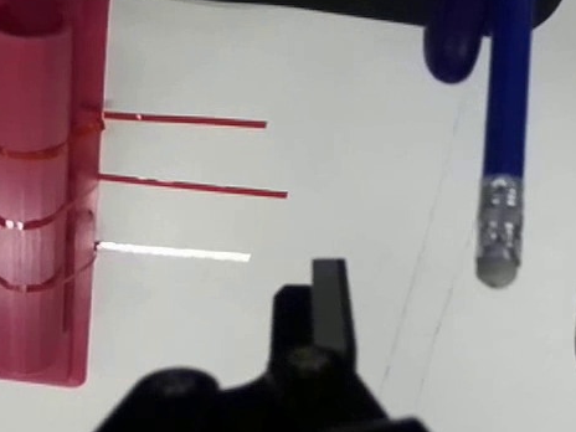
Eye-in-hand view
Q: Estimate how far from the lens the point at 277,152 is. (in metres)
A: 0.309 metres
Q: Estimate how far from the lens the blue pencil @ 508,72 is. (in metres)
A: 0.145 metres
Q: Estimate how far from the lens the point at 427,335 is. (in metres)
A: 0.367 metres
